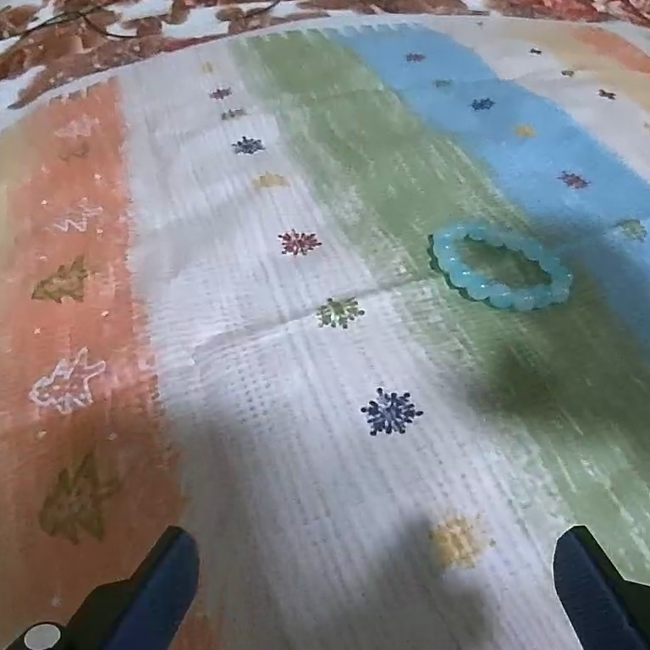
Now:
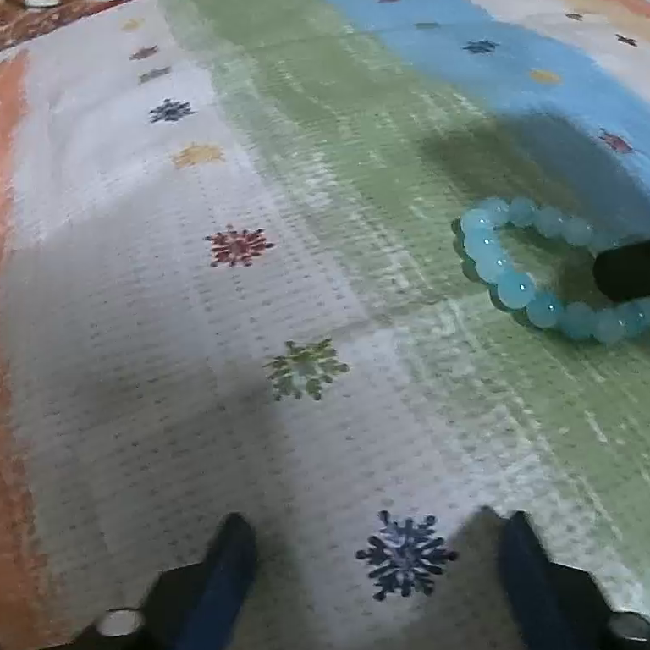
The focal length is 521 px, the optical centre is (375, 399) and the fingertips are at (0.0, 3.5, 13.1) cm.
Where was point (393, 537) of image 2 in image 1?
[384, 402]
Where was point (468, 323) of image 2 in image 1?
[441, 293]
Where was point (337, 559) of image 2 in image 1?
[350, 411]
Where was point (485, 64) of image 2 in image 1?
[480, 120]
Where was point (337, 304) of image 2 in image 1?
[359, 279]
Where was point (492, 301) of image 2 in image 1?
[446, 282]
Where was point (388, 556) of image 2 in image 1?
[380, 411]
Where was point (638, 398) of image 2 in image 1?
[547, 341]
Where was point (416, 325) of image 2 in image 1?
[407, 292]
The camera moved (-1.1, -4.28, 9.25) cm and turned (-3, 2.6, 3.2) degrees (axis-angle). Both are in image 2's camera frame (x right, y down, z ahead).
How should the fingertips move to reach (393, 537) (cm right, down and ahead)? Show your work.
Match in image 1: (384, 402)
Lens distortion: small
Corrected for the turn = (384, 402) rotated by (3, -2.6, -3.2) degrees = (360, 375)
Parallax in y = 375 − 537 = -162 px
Pixels from centre = 375 − 399 = -24 px
Depth = (focal length × move down − pixels from centre × move ahead) ÷ parallax = (521 × (-4.28) − (-24) × 9.25) ÷ (-162) = (-2229.88 − (-222)) ÷ (-162) = -2007.88 ÷ (-162) = 12.4 cm
Right of the camera = (x − centre x) × depth ÷ focal length = (393 − 375) × 12.4 ÷ 521 = 0.4 cm
Down from the camera = (y − centre y) × depth ÷ focal length = (537 − 399) × 12.4 ÷ 521 = 3.3 cm
From the fingertips = (right, down, depth) − fingertips = (0.4, 3.3, 12.4) − (0.0, 3.5, 13.1) = (0.4, -0.2, -0.7) cm
Between the fingers? yes
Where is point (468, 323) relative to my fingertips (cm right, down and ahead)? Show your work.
Match in image 1: (441, 293)
Lens distortion: small
Corrected for the turn = (441, 293) rotated by (3, -2.6, -3.2) degrees = (411, 262)
Parallax in y = 262 − 323 = -61 px
Pixels from centre = 262 − 399 = -137 px
Depth = (focal length × move down − pixels from centre × move ahead) ÷ parallax = (521 × (-4.28) − (-137) × 9.25) ÷ (-61) = (-2229.88 − (-1267.25)) ÷ (-61) = -962.63 ÷ (-61) = 15.8 cm
Right of the camera = (x − centre x) × depth ÷ focal length = (468 − 375) × 15.8 ÷ 521 = 2.8 cm
Down from the camera = (y − centre y) × depth ÷ focal length = (323 − 399) × 15.8 ÷ 521 = -2.3 cm
From the fingertips = (right, down, depth) − fingertips = (2.8, -2.3, 15.8) − (0.0, 3.5, 13.1) = (2.8, -5.8, 2.7) cm
Between the fingers? no
